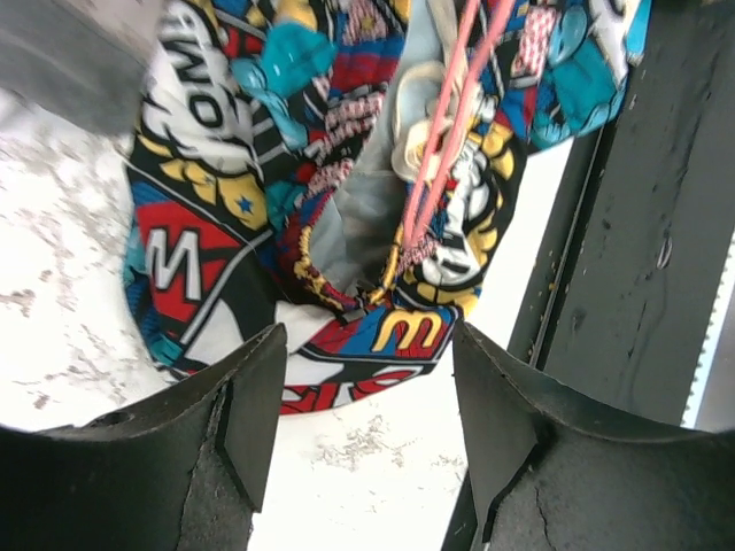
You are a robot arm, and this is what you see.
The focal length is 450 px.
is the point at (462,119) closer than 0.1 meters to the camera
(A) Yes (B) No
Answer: (B) No
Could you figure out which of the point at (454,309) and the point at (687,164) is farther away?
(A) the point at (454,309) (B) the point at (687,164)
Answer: (B) the point at (687,164)
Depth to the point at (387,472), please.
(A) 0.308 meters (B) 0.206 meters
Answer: (A) 0.308 meters
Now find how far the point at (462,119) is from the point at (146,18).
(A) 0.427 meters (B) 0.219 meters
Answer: (B) 0.219 meters
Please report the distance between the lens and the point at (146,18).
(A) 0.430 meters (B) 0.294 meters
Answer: (B) 0.294 meters
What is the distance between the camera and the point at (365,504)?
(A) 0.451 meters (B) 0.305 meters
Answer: (B) 0.305 meters
